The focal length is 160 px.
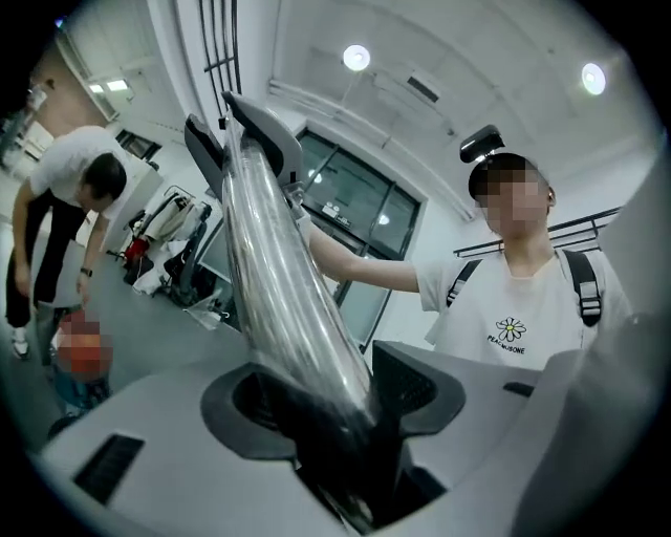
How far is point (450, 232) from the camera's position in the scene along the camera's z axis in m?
3.604

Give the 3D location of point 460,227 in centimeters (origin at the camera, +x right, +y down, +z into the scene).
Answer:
(357.3, -107.6, 376.1)

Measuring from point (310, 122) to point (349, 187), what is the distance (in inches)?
72.82

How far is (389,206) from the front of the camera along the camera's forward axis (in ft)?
11.984

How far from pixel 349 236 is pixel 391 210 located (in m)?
1.450

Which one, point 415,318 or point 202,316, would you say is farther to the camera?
point 415,318

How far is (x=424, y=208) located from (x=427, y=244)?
1009 mm

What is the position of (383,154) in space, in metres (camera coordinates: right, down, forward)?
(1.150, -2.618, 3.247)

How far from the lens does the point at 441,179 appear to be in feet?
10.551

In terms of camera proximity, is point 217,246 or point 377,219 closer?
point 217,246

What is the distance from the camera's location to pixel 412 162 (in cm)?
312.3

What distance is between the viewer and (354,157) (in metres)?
3.451

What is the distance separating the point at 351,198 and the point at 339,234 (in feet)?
3.270

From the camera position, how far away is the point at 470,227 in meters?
3.491

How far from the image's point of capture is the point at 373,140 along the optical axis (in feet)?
9.975

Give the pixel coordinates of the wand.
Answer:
[278,274]

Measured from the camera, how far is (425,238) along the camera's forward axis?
3339mm
